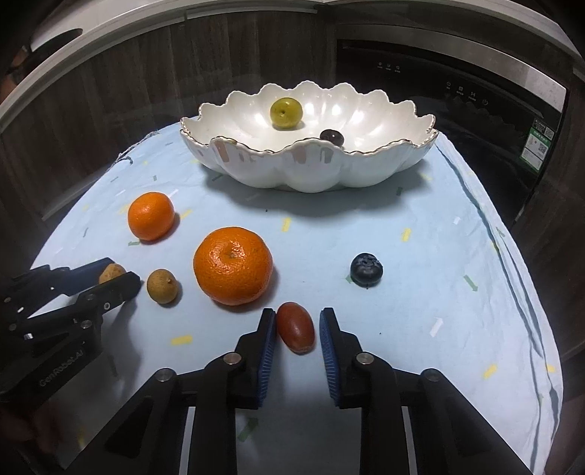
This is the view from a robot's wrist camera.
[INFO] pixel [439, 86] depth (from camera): 32 centimeters.
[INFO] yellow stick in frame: No.
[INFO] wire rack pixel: Wire rack not visible.
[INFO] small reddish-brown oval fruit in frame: Yes.
